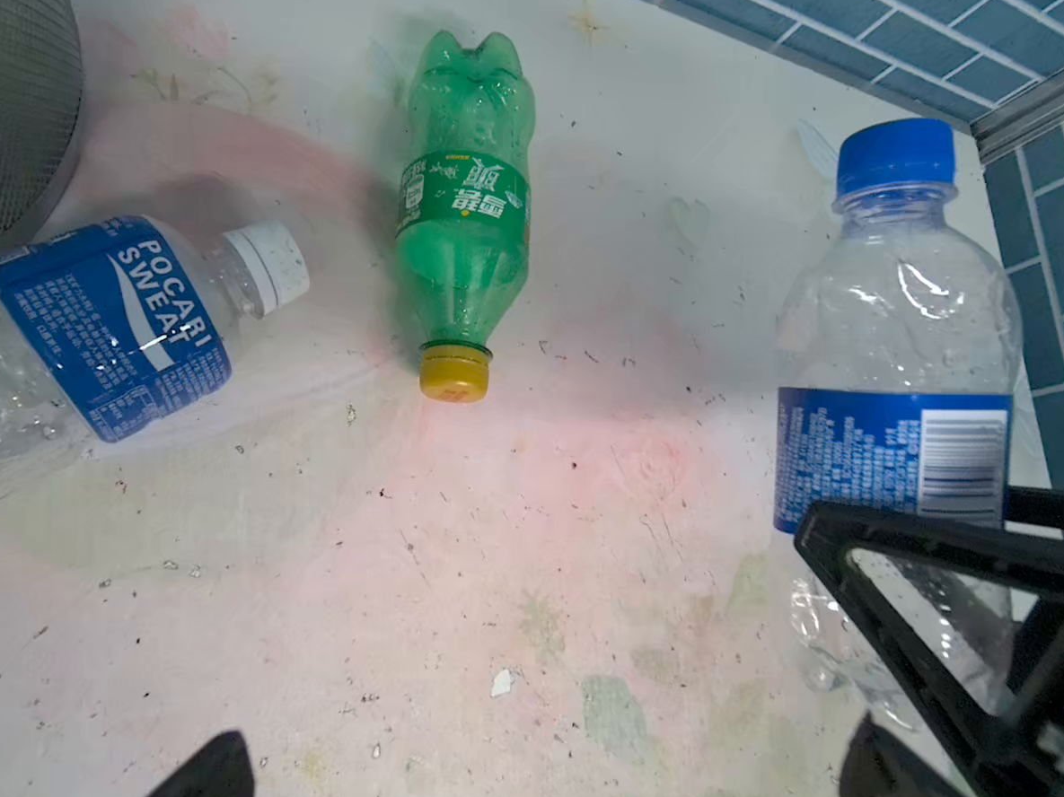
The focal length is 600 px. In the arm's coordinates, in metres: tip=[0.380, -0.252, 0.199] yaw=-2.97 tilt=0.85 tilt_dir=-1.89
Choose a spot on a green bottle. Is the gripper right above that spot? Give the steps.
Green bottle: at (462, 237)
Spot straight below the gripper: (327, 643)
Offset right in the image ≈ 0.031 m
Offset up in the image ≈ 0.155 m
Image right, in the arm's axes = (cos(yaw), sin(yaw)) = (cos(-2.97), sin(-2.97)) = (-0.985, -0.171)
Image up, in the arm's axes = (-sin(yaw), cos(yaw)) = (0.171, -0.985)
Move = offset right × image right + offset up × image up = 0.031 × (-0.985, -0.171) + 0.155 × (0.171, -0.985) = (-0.004, -0.158) m
New position = tip + move = (0.380, -0.252) + (-0.004, -0.158) = (0.376, -0.410) m
Distance to move = √((-0.004)² + (-0.158)²) = 0.158 m
Lined up (within 0.02 m)? 0.158 ≥ 0.02, so no
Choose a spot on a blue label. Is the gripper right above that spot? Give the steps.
Blue label: at (97, 293)
Spot straight below the gripper: (327, 643)
Offset right in the image ≈ -0.088 m
Offset up in the image ≈ 0.106 m
Image right, in the arm's axes = (cos(yaw), sin(yaw)) = (cos(-2.97), sin(-2.97)) = (-0.985, -0.171)
Image up, in the arm's axes = (-sin(yaw), cos(yaw)) = (0.171, -0.985)
Move = offset right × image right + offset up × image up = -0.088 × (-0.985, -0.171) + 0.106 × (0.171, -0.985) = (0.105, -0.089) m
New position = tip + move = (0.380, -0.252) + (0.105, -0.089) = (0.485, -0.341) m
Distance to move = √(0.105² + (-0.089)²) = 0.138 m
Lined up (within 0.02 m)? 0.138 ≥ 0.02, so no
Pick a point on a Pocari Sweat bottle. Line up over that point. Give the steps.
Pocari Sweat bottle: at (900, 330)
Spot straight below the gripper: (327, 643)
Offset right in the image ≈ 0.107 m
Offset up in the image ≈ 0.084 m
Image right, in the arm's axes = (cos(yaw), sin(yaw)) = (cos(-2.97), sin(-2.97)) = (-0.985, -0.171)
Image up, in the arm's axes = (-sin(yaw), cos(yaw)) = (0.171, -0.985)
Move = offset right × image right + offset up × image up = 0.107 × (-0.985, -0.171) + 0.084 × (0.171, -0.985) = (-0.091, -0.101) m
New position = tip + move = (0.380, -0.252) + (-0.091, -0.101) = (0.289, -0.353) m
Distance to move = √((-0.091)² + (-0.101)²) = 0.136 m
Lined up before moving (within 0.02 m)? 0.136 ≥ 0.02, so no
